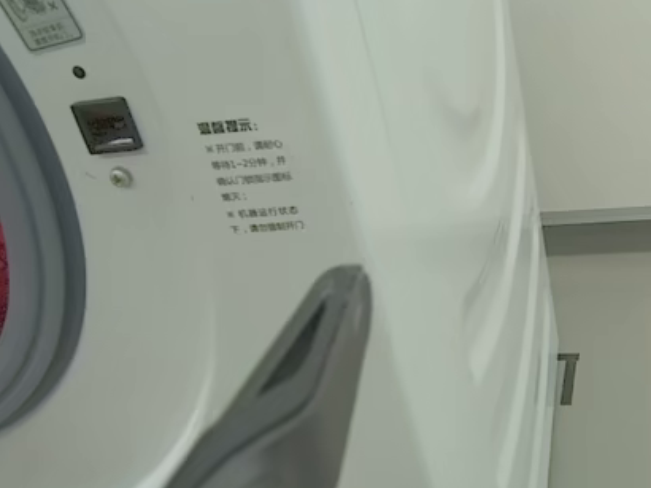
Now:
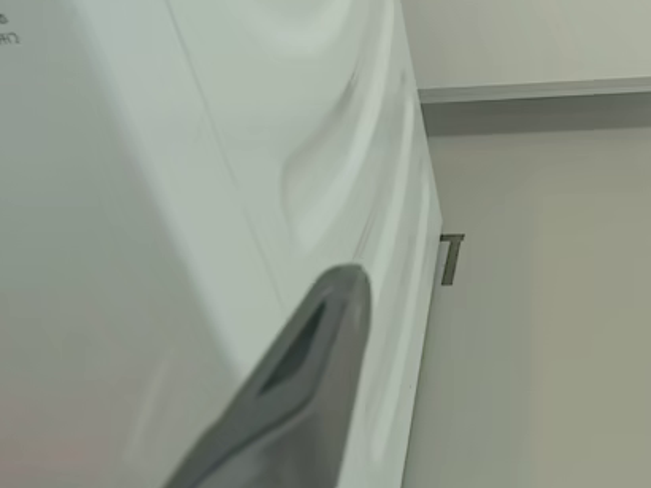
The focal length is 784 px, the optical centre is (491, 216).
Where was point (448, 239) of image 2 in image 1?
[565, 358]
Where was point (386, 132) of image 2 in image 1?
[522, 261]
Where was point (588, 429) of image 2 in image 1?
out of view
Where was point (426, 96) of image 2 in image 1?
[546, 218]
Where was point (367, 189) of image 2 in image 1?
[512, 320]
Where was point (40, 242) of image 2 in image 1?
hidden
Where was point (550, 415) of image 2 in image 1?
out of view
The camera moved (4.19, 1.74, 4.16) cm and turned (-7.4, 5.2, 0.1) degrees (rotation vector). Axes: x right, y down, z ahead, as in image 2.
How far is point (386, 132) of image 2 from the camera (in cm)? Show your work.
Same point in image 1: (522, 261)
Lens distortion: small
Corrected for the turn = (522, 261) rotated by (7.4, -5.2, -0.1) degrees = (451, 160)
Shift in x = 451 − 386 = 65 px
Pixels from centre = 451 − 491 = -40 px
Depth = (focal length × move right − pixels from centre × move ahead) / shift = (784 × 4.19 − (-40) × 4.16) / 65 = (3284.96 − (-166.4)) / 65 = 3451.36 / 65 = 53.1 cm
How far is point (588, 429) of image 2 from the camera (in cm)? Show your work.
Same point in image 1: out of view, so can't triangulate
Depth ≈ 55.8 cm
